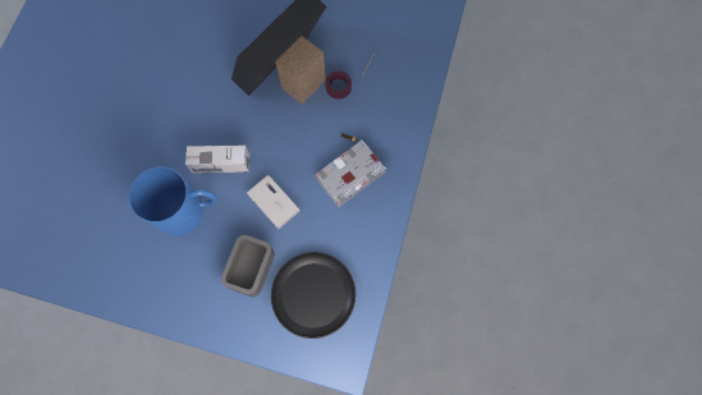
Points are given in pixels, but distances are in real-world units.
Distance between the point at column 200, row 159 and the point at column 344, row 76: 0.296 m
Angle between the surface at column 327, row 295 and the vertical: 90°
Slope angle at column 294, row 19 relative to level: 19°
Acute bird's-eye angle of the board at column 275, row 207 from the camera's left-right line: 48°
